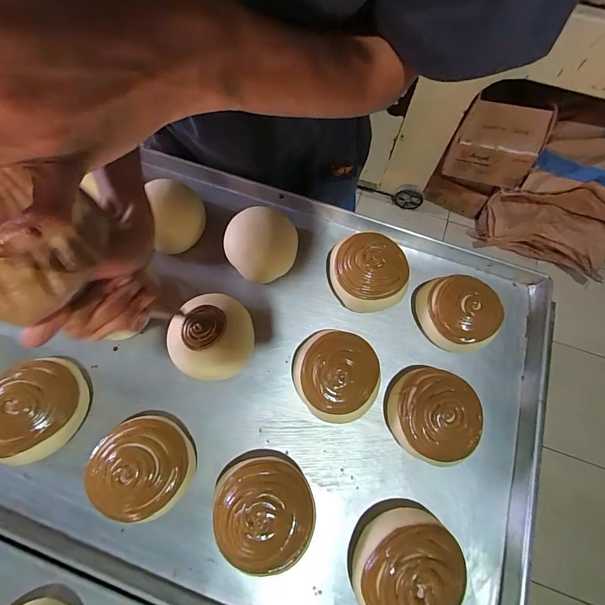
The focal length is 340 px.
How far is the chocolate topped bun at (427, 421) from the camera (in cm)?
36.5
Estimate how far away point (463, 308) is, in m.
0.382
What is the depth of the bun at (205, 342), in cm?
37.9
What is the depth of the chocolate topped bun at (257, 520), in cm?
32.1
